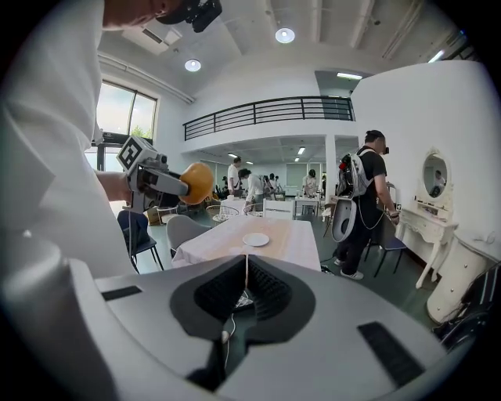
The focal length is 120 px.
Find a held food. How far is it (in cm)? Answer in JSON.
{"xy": [197, 182], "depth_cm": 20.8}
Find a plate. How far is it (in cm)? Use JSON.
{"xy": [255, 239], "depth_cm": 67.7}
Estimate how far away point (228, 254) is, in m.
0.539
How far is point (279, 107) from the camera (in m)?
3.158
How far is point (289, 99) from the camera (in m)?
2.973
